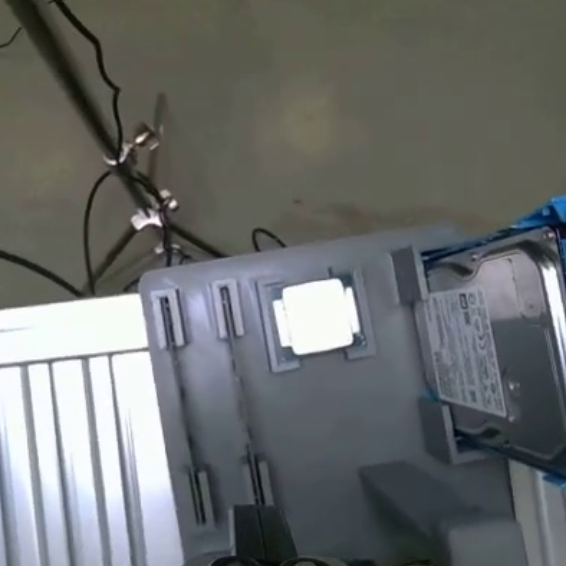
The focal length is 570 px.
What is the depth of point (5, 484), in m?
0.361
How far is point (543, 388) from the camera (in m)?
0.225
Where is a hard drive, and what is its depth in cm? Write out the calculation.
Pixel: (525, 367)
Edge pixels: (501, 239), (549, 472)
Apparent span = √((549 − 501)² + (472 − 239)²) = 238 px
True span ≈ 10.2 cm
Depth = focal length × true span / apparent span = 570 × 10.2 / 238 = 24.4 cm
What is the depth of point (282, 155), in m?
1.242
